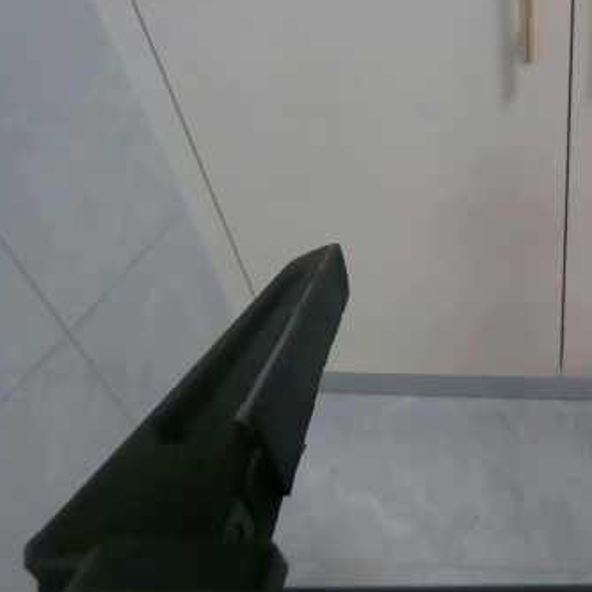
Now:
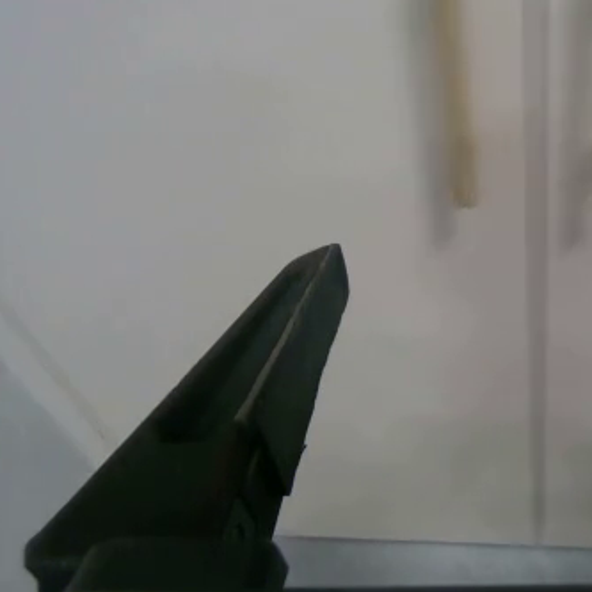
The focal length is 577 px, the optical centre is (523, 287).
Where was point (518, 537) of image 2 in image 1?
[546, 371]
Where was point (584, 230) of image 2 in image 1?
out of view
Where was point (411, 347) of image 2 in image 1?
[483, 179]
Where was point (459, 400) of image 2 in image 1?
[512, 228]
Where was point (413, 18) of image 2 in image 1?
out of view
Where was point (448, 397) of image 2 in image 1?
[504, 225]
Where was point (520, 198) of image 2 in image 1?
[561, 60]
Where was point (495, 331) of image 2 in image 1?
[540, 166]
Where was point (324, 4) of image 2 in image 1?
out of view
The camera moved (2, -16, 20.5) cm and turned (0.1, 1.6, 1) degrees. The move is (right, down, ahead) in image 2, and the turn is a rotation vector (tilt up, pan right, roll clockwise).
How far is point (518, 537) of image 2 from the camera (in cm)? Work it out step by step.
Match in image 1: (546, 371)
Lens distortion: small
With the camera's turn undone = (546, 371) rotated by (-0.1, -1.6, -1) degrees = (531, 372)
Shift in y = 372 − 537 = -165 px
Pixels from centre = 372 − 287 = 85 px
Depth = (focal length × move down − pixels from centre × move ahead) ÷ shift = (577 × (-16) − 85 × 20.5) ÷ (-165) = (-9232 − 1742.5) ÷ (-165) = -10974.5 ÷ (-165) = 66.5 cm
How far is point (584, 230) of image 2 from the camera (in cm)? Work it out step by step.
Match in image 1: out of view, so can't triangulate
Depth ≈ 35.0 cm
